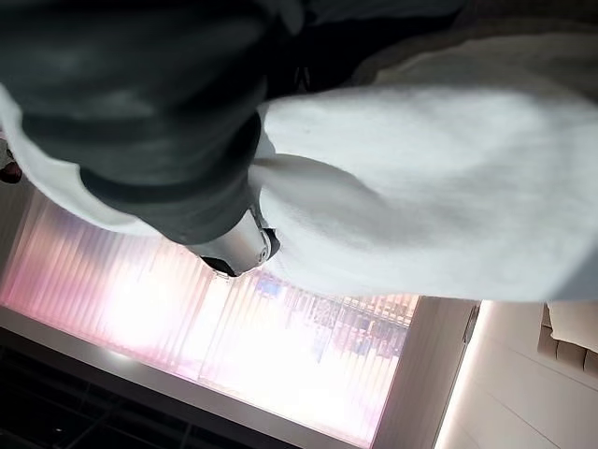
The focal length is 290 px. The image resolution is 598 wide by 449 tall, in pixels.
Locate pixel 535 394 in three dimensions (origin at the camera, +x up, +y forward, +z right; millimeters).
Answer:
(-734, 1382, 1184)

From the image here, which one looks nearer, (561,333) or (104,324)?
(561,333)

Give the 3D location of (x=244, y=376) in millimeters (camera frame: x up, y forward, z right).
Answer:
(-899, 1929, -263)

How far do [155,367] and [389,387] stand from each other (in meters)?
1.533

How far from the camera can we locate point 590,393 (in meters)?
1.183

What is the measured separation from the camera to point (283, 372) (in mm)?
1936

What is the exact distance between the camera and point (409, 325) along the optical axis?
6.600ft

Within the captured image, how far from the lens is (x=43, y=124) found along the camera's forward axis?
119 mm

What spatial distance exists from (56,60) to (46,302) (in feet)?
8.183

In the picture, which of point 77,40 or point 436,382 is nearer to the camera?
point 77,40

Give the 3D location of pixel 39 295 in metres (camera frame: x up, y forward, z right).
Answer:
(-0.382, 1.998, -1.655)

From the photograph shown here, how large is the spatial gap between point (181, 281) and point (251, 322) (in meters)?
0.540

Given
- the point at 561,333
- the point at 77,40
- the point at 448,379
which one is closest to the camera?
the point at 77,40

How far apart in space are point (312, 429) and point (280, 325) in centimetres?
67.3

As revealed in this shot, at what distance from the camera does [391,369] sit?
76.73 inches

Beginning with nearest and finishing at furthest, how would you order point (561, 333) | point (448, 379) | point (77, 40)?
point (77, 40)
point (561, 333)
point (448, 379)

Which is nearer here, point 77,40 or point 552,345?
point 77,40

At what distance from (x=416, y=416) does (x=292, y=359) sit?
32.73 inches

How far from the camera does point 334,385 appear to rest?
76.22 inches

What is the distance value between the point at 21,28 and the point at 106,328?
7.477ft

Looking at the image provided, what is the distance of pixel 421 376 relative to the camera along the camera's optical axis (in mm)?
1883

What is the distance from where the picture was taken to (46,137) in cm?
12.4

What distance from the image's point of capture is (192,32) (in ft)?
0.318
